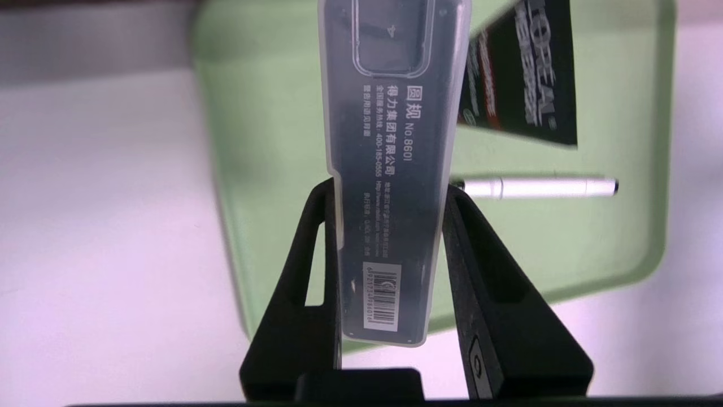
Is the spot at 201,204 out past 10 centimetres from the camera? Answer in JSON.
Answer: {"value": true}
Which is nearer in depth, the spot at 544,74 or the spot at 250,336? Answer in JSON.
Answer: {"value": "spot at 544,74"}
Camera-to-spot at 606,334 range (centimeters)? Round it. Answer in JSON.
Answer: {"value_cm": 36}
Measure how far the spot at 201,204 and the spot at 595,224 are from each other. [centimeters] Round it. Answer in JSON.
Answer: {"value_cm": 34}
